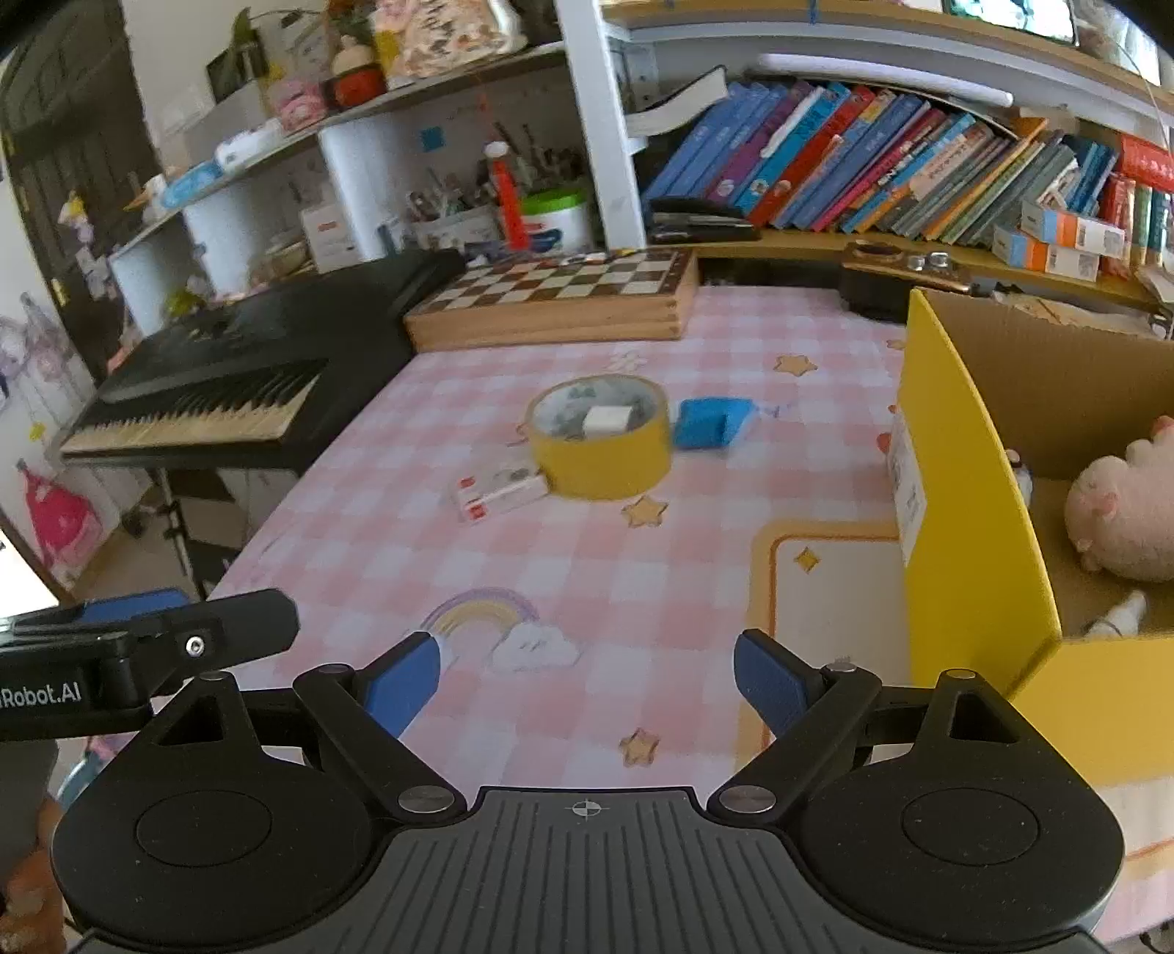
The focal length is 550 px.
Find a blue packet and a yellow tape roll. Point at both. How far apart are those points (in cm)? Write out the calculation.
Blue packet: pixel (710, 423), depth ≈ 33.6 cm
Yellow tape roll: pixel (600, 445), depth ≈ 30.6 cm
Gap in the image plane ≈ 7.2 cm
Depth gap = 33.6 - 30.6 = 3.0 cm
Distance = √(gap in the image plane² + depth gap²) = √(7.2² + 3.0²) = 7.8 cm
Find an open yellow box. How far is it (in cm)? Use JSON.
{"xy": [976, 500], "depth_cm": 15.1}
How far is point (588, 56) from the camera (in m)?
0.41
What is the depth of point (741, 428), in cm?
35.7
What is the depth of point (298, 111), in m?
0.56
